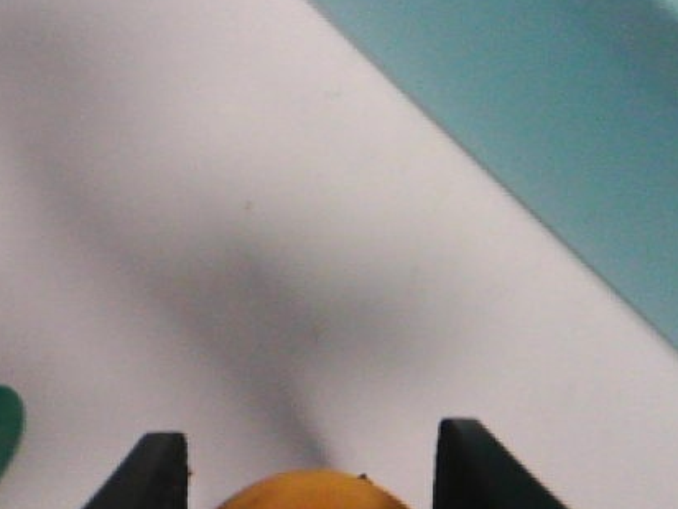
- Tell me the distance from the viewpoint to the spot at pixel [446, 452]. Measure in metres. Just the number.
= 0.107
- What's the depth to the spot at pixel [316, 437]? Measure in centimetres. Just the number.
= 20.6
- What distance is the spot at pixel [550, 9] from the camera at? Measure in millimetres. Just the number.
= 165
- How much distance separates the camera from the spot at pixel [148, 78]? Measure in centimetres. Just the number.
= 22.7
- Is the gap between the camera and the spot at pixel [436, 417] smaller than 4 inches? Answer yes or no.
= No
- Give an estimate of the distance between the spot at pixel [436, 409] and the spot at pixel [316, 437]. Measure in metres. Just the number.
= 0.032
